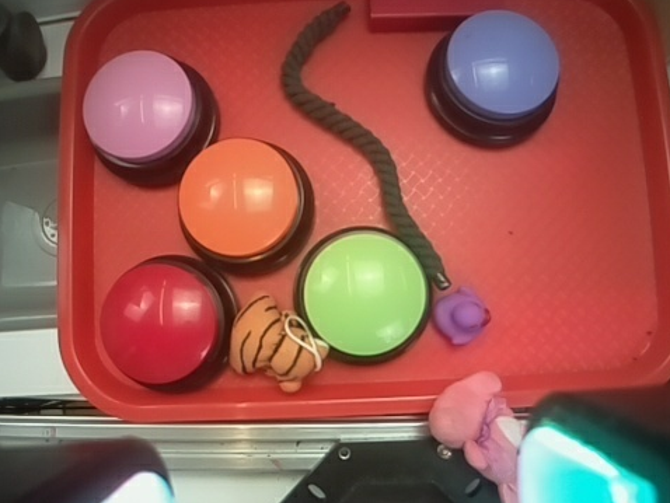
Estimate the distance between the camera and the red block. Round it. Answer: ~0.30 m
Judging by the image, how wide do you think the pale green button is? Round it. Answer: ~0.07 m
how wide would u say the purple toy at (x=461, y=315) is
Round it. Answer: ~0.03 m
Please tell me the depth of the pink plush as seen from the camera. Round it. Answer: ~0.27 m
How far is it from the purple toy at (x=461, y=315) over to the pink plush at (x=473, y=415)? Round it. Answer: ~0.06 m
I'd like to know the width of the tiger toy at (x=275, y=345). Round it. Answer: ~0.06 m
